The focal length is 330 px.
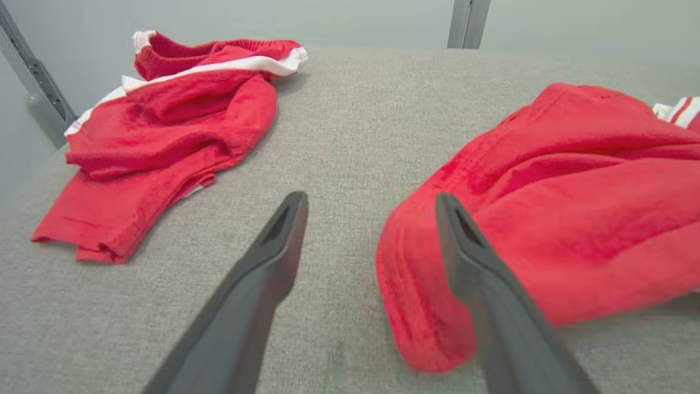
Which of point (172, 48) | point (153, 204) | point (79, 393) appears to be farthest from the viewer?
point (172, 48)

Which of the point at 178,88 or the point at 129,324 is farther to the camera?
the point at 178,88

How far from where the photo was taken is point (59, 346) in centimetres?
16.5

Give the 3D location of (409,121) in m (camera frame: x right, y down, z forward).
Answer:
(0.050, -0.064, 0.272)

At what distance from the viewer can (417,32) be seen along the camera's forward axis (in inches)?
27.14

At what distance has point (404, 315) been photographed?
15.5cm

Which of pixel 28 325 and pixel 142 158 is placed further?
pixel 142 158

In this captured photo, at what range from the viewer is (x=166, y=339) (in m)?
0.166

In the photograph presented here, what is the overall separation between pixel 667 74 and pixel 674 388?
375 mm

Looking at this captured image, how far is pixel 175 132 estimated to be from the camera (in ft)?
0.752

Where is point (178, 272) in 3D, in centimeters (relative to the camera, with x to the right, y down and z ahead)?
(-9.6, 4.2, 18.7)

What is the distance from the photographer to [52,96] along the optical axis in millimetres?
792

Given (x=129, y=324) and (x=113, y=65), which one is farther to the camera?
(x=113, y=65)

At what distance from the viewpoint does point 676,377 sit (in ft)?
0.468

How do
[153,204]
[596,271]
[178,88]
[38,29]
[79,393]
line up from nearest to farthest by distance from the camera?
1. [596,271]
2. [79,393]
3. [153,204]
4. [178,88]
5. [38,29]

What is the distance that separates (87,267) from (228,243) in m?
0.081

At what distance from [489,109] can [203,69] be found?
0.240 metres

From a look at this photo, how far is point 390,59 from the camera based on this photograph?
14.61 inches

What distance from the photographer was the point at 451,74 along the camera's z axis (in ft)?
1.091

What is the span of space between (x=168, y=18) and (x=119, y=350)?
747 millimetres

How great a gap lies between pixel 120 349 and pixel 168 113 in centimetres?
17.5

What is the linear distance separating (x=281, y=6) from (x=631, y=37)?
75.8 cm

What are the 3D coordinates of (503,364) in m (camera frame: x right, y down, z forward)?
(0.029, 0.032, 0.062)
